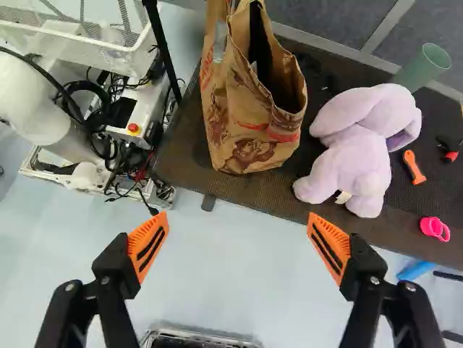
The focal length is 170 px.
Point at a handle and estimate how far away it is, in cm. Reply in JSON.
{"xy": [409, 155], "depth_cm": 52.4}
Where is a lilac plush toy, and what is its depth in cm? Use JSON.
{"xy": [365, 123], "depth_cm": 36.5}
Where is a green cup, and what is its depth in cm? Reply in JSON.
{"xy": [418, 68], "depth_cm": 45.9}
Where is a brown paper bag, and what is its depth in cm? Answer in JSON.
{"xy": [253, 112], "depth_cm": 21.7}
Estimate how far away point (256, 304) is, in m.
0.953
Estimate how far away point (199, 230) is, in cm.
101.7
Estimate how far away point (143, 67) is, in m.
0.529
